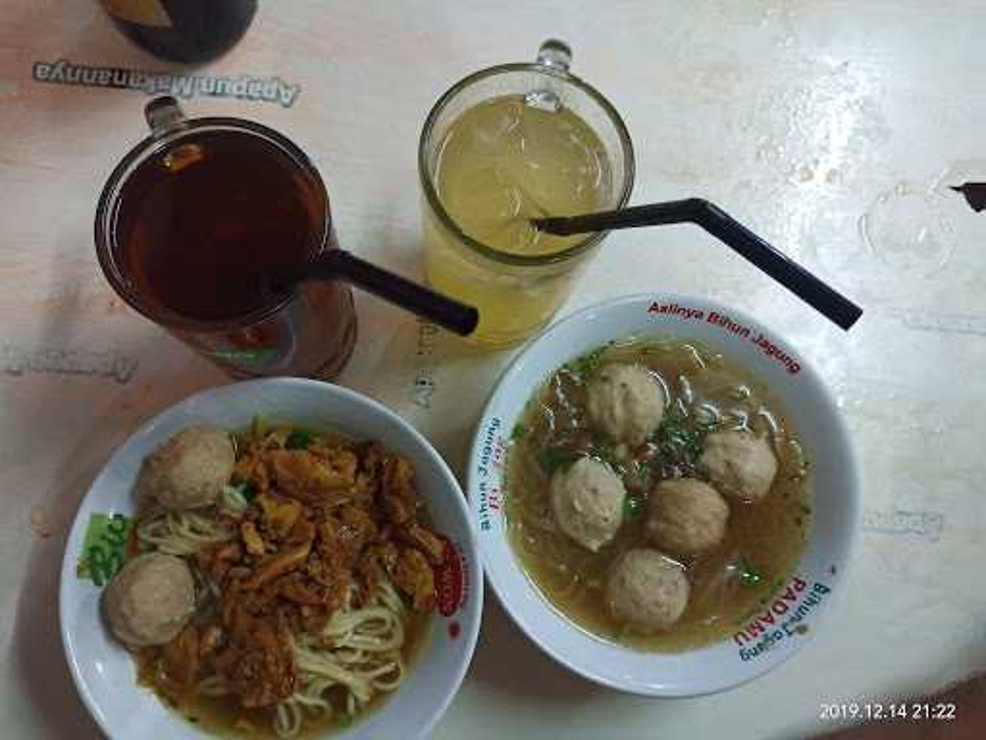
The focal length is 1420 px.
The fried topping pile is roughly 3.9 inches across.
Width-wise, the bowl of noodles @ (665, 496) comes in at 6.9 inches.
Judging from the image, the fried topping pile is about 5.5 inches long.
The white ceramic bowl @ (823, 492) is approximately 6.7 inches in width.
Relative to the camera, the white ceramic bowl @ (823, 492) sits at a depth of 24.2 inches.
The longest measurement of the glass of iced tea @ (515, 184) is around 5.1 inches.
To fit around the glass of iced tea @ (515, 184), the fingers should spread 3.4 inches.
distance from the black plastic straw @ (728, 237) to the bowl of noodles @ (665, 496) is roughly 5.1 inches
